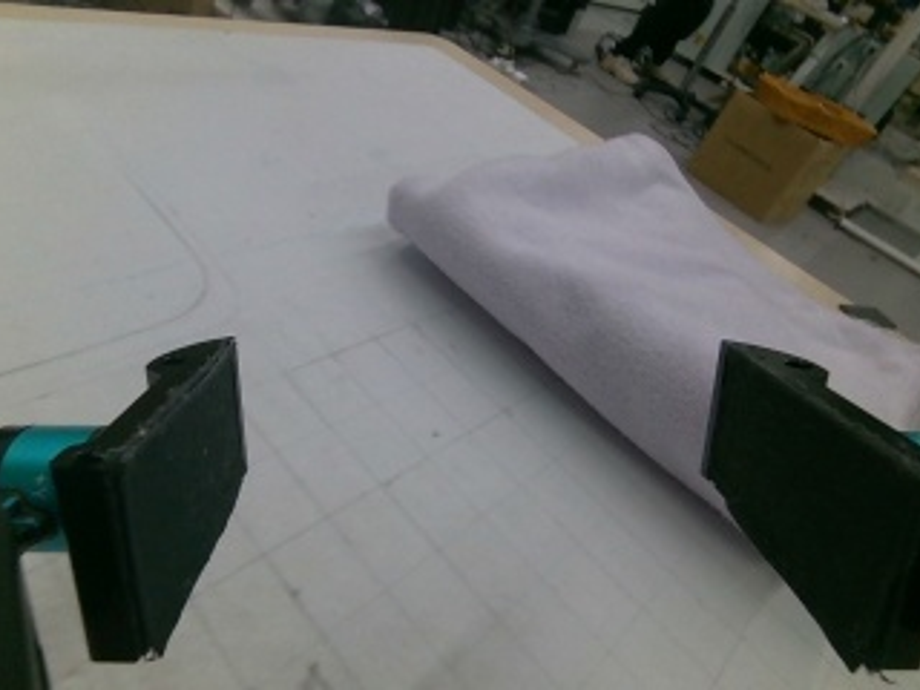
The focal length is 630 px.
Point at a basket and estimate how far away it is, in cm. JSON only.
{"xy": [806, 107], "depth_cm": 227.8}
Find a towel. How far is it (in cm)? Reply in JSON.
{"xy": [576, 237], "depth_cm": 25.0}
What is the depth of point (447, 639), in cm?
14.7
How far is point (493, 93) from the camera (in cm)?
48.8
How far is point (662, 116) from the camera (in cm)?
323.4
